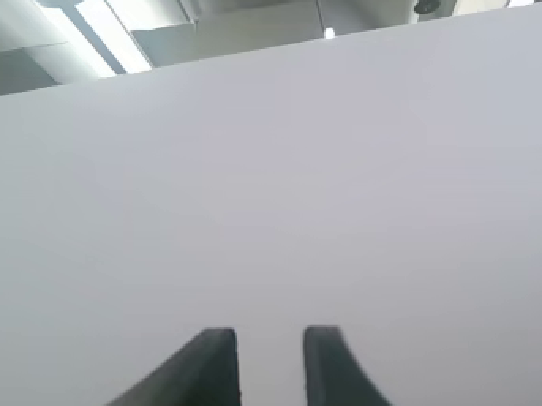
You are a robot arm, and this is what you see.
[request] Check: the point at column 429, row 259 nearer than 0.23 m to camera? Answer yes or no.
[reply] No.
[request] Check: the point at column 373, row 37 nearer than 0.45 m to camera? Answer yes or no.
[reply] No.
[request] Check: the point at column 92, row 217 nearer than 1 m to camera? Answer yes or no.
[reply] Yes.
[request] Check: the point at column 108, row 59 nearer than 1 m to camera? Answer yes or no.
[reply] No.
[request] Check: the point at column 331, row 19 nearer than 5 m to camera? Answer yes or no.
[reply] Yes.
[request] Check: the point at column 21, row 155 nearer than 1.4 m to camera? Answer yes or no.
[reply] Yes.
